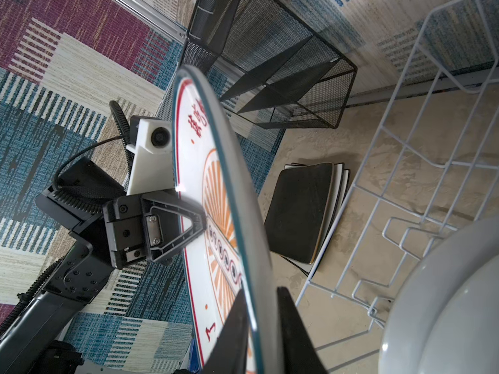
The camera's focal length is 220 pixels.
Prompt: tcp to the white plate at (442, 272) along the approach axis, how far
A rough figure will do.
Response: Approximately 4 cm.

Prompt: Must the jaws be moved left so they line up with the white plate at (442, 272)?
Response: No.

